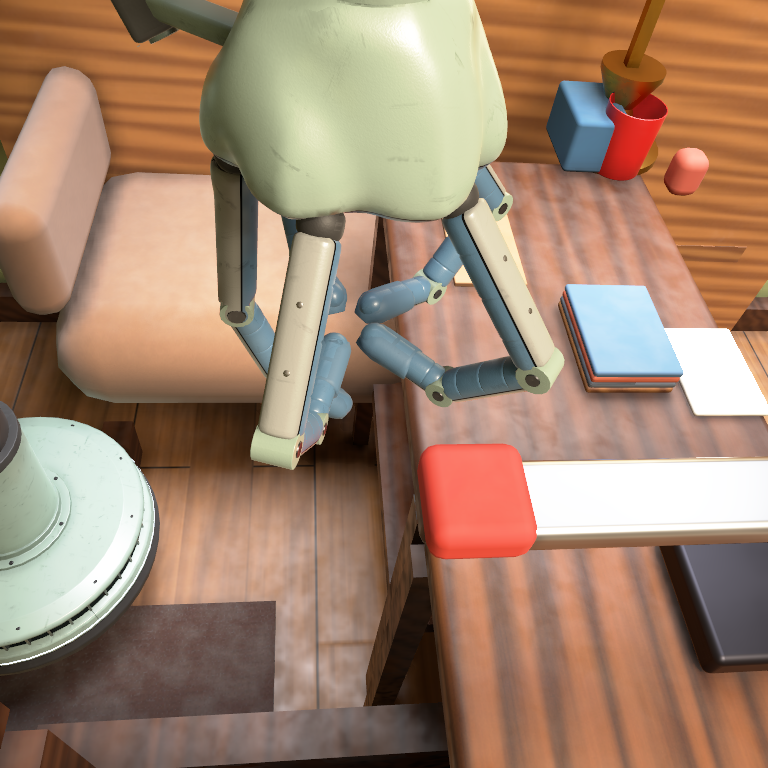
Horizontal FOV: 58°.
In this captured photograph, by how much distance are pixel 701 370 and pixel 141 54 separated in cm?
108.7

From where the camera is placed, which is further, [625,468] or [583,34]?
[583,34]

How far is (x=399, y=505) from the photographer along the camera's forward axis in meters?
1.11

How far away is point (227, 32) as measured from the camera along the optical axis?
0.718 feet

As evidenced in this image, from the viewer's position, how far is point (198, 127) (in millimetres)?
1359

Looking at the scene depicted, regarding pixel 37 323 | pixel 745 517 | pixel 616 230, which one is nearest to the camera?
pixel 745 517

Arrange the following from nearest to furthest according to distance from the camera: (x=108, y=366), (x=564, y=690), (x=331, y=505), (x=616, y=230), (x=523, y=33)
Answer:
(x=564, y=690)
(x=616, y=230)
(x=108, y=366)
(x=523, y=33)
(x=331, y=505)

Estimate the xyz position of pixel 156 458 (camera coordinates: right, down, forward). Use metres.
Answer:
(-0.517, 0.169, 1.558)

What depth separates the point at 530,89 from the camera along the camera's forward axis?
134.8 cm

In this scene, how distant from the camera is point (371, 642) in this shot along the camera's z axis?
1349 mm

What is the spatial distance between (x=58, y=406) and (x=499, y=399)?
1.22 metres

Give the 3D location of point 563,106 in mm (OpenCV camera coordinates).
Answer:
(288, -446, 1100)

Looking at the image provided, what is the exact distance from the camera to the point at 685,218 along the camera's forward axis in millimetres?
1635

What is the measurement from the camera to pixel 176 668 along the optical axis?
1.26 metres

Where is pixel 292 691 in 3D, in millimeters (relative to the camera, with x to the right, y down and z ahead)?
(-171, 574, 1279)

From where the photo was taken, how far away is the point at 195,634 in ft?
4.26

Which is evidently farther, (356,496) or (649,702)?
(356,496)

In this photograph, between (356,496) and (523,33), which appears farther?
(356,496)

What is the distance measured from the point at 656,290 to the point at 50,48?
1.11 meters

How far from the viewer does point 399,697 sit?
129.1 centimetres

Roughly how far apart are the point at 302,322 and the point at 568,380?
2.211 ft

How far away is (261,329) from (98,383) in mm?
1022

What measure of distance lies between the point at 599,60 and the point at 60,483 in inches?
49.73
